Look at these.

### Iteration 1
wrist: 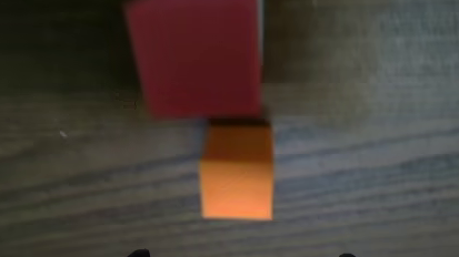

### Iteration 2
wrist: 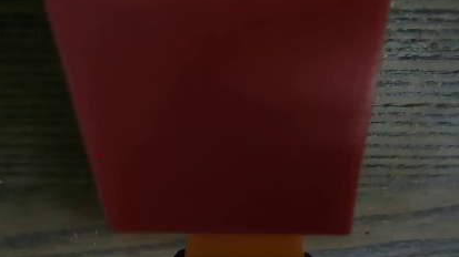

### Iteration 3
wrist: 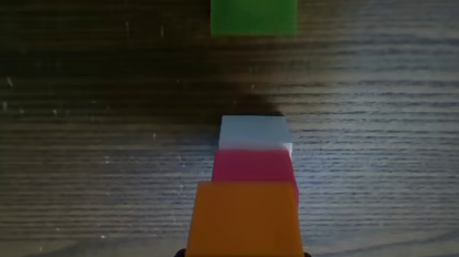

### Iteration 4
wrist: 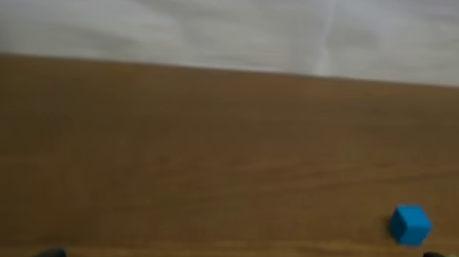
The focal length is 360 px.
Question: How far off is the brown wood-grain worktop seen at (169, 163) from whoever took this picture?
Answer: roughly 16.0 inches

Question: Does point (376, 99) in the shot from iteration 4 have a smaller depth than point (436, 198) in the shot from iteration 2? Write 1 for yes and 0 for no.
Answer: 0

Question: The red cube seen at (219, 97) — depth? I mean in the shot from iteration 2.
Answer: roughly 1.7 inches

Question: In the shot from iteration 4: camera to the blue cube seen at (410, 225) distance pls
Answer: roughly 13.0 inches

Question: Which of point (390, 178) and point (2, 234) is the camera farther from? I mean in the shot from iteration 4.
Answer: point (390, 178)

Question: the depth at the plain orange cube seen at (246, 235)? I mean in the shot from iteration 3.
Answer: roughly 3.3 inches

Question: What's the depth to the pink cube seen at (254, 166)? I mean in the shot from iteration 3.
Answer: roughly 4.5 inches

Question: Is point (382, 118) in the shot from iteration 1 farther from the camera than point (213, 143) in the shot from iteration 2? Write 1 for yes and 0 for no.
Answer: 1

